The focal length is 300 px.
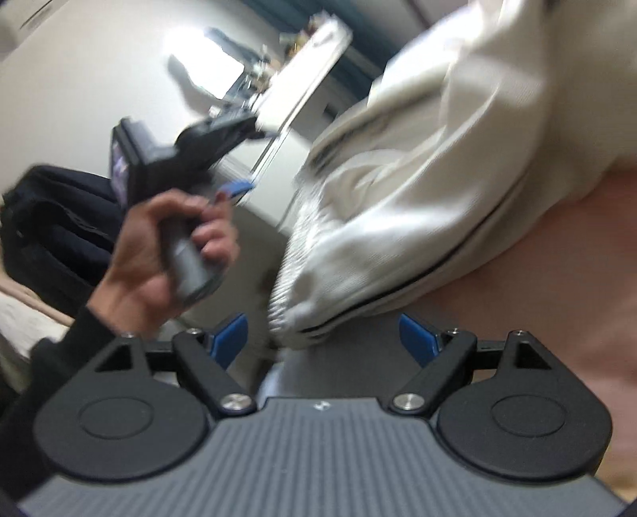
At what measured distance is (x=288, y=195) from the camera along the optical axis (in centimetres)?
117.5

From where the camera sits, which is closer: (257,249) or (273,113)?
(273,113)

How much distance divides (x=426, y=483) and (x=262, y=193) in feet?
3.730

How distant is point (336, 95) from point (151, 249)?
202.5 centimetres

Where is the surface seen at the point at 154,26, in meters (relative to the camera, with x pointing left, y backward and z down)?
(1.005, -1.139, -1.315)

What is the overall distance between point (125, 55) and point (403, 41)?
1662mm

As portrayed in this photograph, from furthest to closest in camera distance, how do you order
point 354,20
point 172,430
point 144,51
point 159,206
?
point 354,20
point 144,51
point 159,206
point 172,430

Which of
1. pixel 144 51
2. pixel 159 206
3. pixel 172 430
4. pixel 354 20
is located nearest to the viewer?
pixel 172 430

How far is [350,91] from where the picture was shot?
6.125 ft

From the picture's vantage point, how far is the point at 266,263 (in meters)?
1.568

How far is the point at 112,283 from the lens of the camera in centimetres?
21.2

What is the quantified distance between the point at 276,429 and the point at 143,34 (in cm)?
195.3

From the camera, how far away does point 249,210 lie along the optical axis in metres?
1.128

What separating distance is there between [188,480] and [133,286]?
23.6 centimetres

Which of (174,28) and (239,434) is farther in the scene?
(174,28)

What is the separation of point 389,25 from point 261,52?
2.731 feet

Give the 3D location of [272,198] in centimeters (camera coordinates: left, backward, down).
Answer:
(20.8, -113.7, -20.1)

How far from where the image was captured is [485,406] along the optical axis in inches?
1.98

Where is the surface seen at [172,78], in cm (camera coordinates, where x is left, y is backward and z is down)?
(82.8, -124.8, -92.5)

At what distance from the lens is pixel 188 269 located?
225mm

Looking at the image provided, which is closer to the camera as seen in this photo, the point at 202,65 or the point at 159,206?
the point at 159,206

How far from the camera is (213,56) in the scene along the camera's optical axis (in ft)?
4.524

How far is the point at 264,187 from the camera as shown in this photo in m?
1.117
